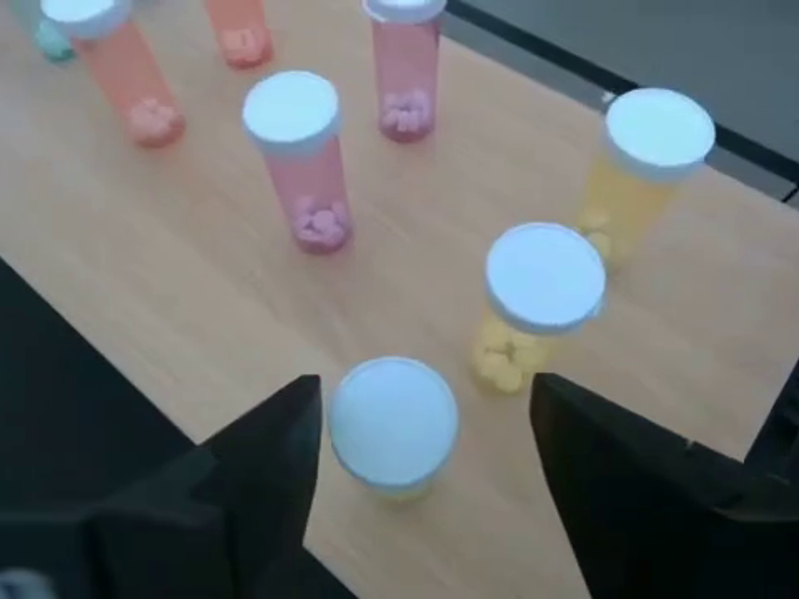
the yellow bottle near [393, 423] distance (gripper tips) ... 9 mm
